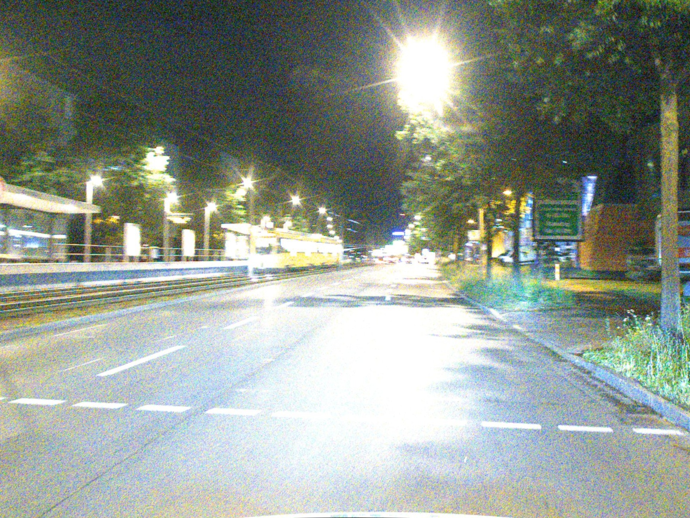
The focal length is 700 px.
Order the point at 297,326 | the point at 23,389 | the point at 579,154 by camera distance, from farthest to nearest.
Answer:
1. the point at 579,154
2. the point at 297,326
3. the point at 23,389

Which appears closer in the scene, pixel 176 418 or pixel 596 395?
pixel 176 418

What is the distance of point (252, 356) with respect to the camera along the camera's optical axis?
36.0ft

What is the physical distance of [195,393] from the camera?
312 inches

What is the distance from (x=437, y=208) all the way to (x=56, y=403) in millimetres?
47784

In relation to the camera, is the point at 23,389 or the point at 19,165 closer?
the point at 23,389

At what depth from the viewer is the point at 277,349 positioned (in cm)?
1178

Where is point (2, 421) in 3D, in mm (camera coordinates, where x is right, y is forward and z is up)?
(-3154, 6436, -1425)

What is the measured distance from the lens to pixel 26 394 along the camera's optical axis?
765cm

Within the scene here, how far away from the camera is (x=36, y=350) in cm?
1083

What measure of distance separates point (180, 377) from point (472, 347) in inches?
229

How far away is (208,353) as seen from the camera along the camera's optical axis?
442 inches

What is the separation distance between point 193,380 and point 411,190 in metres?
47.3

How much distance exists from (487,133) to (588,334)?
14805mm

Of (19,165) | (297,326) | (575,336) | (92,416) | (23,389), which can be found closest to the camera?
(92,416)

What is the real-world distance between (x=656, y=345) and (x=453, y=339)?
5122 mm

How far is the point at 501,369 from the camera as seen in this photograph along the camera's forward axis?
400 inches

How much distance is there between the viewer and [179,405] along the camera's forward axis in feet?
24.0

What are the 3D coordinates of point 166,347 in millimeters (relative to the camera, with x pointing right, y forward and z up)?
(-3006, 11749, -1413)

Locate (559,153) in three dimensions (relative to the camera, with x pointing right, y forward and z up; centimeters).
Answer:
(708, 2291, 332)

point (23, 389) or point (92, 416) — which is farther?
point (23, 389)

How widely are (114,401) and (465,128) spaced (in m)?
21.9

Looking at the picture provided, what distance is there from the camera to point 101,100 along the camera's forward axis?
6297cm
